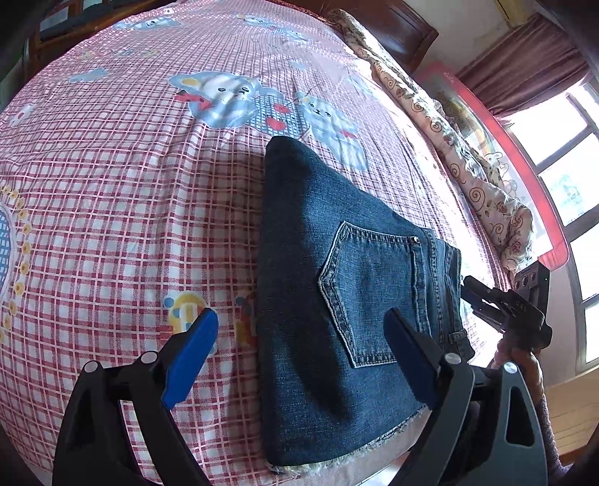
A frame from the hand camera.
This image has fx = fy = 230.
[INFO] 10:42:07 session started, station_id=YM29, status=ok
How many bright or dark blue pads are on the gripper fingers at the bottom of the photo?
Two pads
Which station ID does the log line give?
The station ID in the log is YM29.
how much deeper in the frame is the point at <352, 366> than the point at <440, 373>
In mm, please. Tell me briefly.
The point at <352, 366> is farther by 71mm.
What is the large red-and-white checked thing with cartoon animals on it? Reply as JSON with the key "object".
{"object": "bedsheet"}
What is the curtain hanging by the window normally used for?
Blocking light and giving privacy
